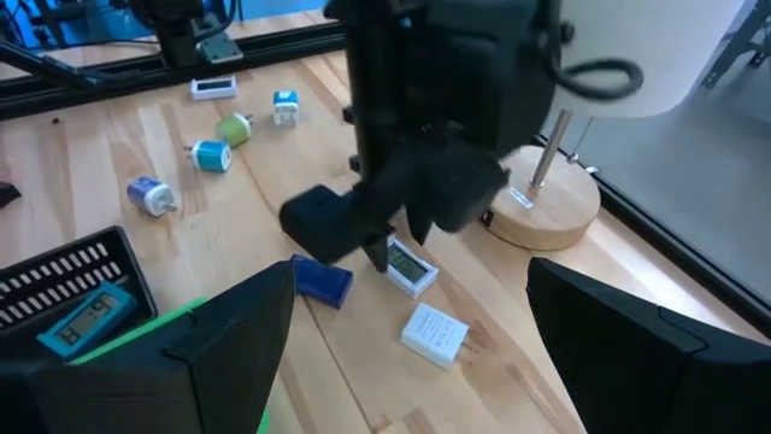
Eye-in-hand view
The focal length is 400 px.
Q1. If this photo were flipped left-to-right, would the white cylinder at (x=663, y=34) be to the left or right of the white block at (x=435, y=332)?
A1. Left

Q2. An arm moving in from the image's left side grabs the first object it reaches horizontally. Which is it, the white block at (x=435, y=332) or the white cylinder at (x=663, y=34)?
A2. The white block

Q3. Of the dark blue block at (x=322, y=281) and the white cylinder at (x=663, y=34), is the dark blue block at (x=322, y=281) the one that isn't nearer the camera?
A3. Yes

